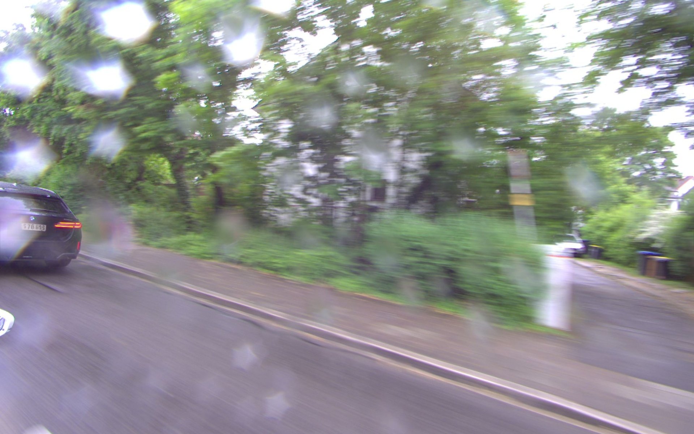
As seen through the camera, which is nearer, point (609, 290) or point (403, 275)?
point (403, 275)

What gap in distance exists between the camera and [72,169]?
14755 millimetres

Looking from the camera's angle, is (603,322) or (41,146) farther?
(41,146)

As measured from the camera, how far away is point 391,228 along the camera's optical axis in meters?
7.09

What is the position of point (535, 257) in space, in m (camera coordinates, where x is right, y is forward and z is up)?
(3.12, 5.96, -0.49)

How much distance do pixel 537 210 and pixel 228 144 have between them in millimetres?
8113

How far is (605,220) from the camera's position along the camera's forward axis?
22792 millimetres

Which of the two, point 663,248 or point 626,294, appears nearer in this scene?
point 626,294

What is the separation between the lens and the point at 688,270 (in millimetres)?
13249

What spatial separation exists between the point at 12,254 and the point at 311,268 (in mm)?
5044

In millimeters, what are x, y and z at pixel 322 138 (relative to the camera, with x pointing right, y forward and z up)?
(-562, 7700, 1832)

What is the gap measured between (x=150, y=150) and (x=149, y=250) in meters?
2.79

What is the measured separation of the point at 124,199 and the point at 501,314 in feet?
46.9

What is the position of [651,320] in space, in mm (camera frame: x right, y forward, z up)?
(7183, 8448, -2128)

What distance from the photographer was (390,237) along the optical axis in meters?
6.98

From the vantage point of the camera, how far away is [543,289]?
6.57 meters

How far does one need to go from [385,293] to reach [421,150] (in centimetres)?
306

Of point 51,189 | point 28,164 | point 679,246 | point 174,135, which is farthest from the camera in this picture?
point 28,164

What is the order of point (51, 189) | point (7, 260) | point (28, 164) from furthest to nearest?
1. point (28, 164)
2. point (51, 189)
3. point (7, 260)

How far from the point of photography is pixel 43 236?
5.88 metres

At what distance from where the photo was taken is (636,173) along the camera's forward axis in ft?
89.5

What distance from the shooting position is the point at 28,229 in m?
5.69

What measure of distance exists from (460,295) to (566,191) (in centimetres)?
394
